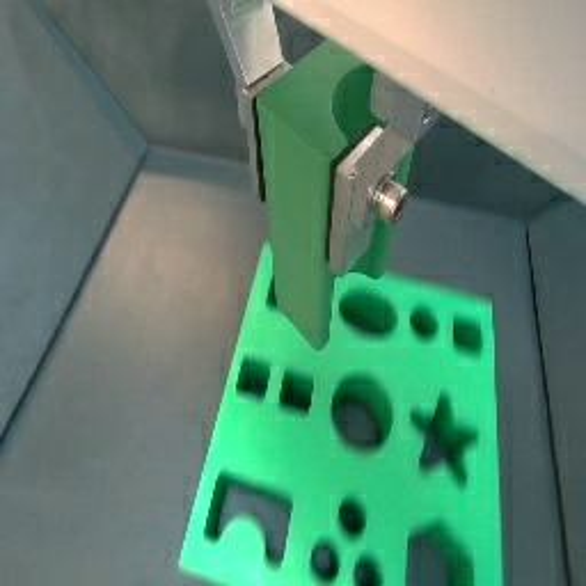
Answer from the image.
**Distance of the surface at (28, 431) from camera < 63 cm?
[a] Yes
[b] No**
[a]

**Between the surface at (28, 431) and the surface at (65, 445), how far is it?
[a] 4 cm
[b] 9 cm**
[a]

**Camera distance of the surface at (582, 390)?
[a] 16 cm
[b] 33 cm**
[b]

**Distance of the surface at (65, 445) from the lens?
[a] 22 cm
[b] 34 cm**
[b]

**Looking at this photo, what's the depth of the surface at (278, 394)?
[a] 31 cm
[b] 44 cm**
[a]

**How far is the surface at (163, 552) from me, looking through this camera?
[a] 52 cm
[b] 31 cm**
[b]

